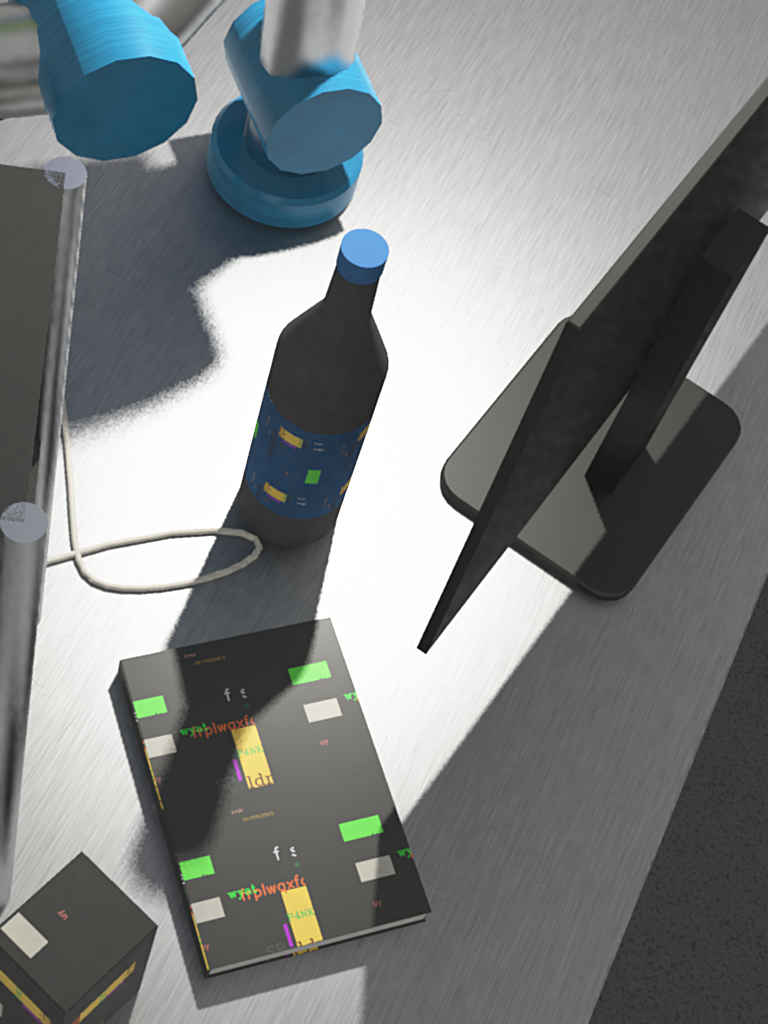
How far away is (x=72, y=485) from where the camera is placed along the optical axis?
1414 millimetres

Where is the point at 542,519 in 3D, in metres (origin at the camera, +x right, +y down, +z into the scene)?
(0.118, 0.006, 1.472)

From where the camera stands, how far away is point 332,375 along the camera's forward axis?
4.132 feet

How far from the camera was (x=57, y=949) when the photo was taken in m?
1.119

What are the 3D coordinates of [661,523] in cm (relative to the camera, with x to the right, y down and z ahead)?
(21.0, 0.9, 149.1)

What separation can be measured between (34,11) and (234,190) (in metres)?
0.349

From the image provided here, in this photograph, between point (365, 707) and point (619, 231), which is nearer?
point (365, 707)

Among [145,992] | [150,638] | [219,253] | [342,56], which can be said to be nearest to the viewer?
[145,992]

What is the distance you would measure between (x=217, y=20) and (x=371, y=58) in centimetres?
13.5

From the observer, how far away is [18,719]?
1013 millimetres

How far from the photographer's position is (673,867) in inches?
85.12

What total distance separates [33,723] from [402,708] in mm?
255

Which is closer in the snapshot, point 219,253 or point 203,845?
point 203,845

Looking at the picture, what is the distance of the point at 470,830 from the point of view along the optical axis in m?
1.342

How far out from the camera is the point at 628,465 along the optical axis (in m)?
1.472

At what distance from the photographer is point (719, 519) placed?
1516 millimetres

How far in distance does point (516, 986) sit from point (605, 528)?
1.184 feet
